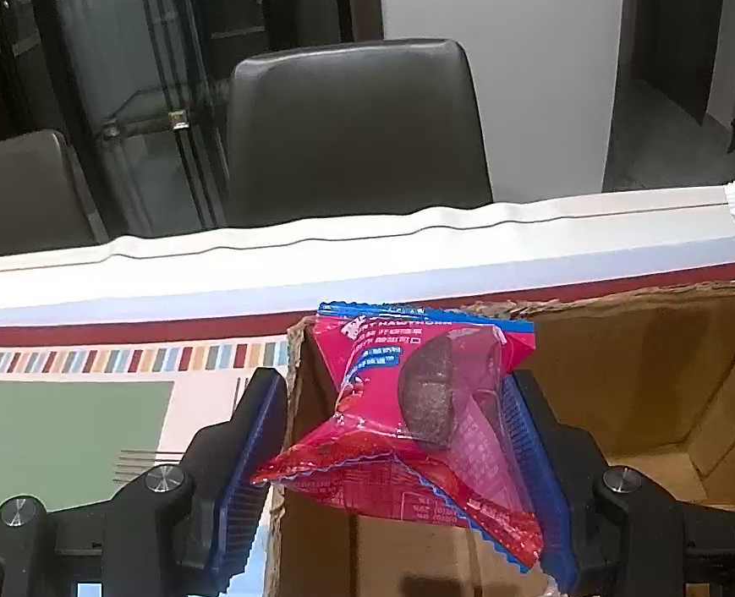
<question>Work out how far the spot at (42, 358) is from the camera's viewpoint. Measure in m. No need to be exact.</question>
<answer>0.43</answer>
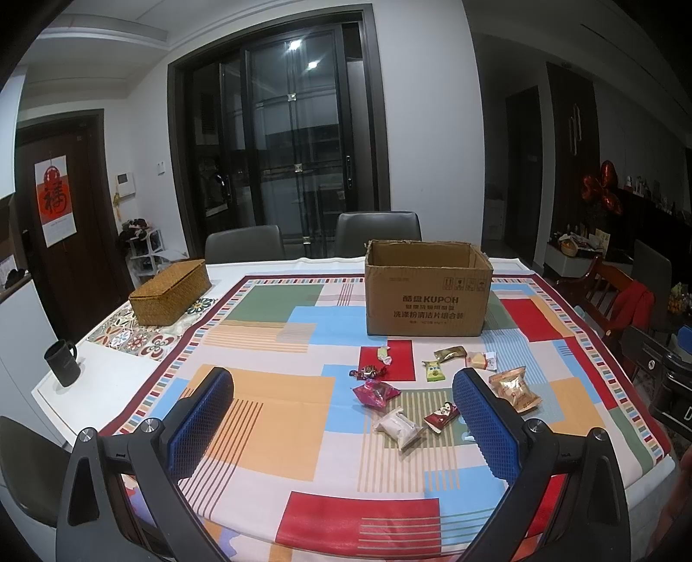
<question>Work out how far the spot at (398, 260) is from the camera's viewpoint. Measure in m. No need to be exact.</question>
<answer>0.59</answer>
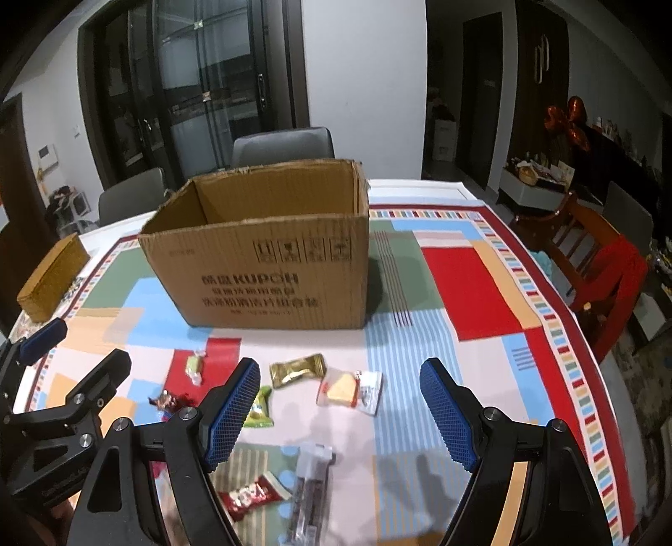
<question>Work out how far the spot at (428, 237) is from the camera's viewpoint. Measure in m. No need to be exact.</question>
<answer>0.43</answer>
